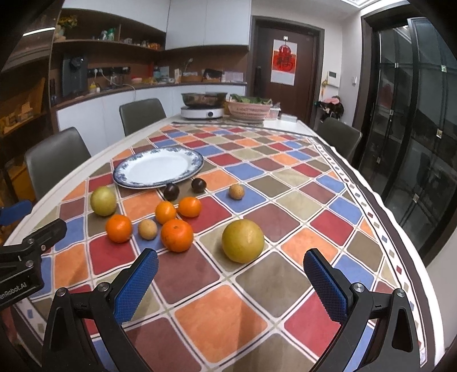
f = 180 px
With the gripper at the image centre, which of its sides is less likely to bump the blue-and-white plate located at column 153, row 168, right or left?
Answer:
right
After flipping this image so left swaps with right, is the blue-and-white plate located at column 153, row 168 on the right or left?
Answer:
right
